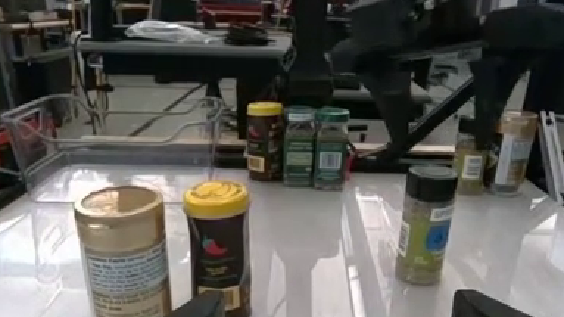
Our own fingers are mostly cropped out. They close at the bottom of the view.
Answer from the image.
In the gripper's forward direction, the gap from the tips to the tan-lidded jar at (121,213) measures 19 centimeters.
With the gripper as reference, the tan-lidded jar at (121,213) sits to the left.
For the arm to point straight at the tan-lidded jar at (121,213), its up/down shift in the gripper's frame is 4 centimeters down.
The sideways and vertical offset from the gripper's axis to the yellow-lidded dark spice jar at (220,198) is 7 centimeters to the left and 4 centimeters down.
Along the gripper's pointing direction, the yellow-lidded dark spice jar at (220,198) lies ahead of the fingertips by 23 centimeters.
